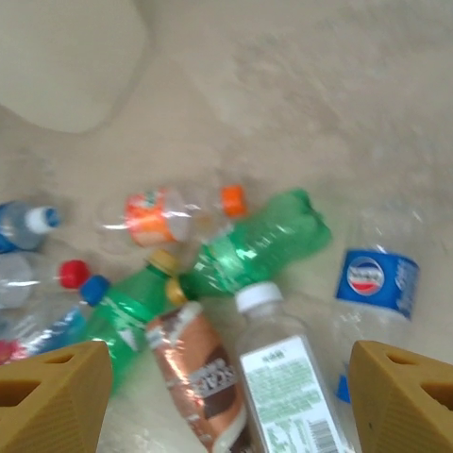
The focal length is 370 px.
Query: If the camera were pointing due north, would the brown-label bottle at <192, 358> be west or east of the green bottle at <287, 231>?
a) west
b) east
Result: a
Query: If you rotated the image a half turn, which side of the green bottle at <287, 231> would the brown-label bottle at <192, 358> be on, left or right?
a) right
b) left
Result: a
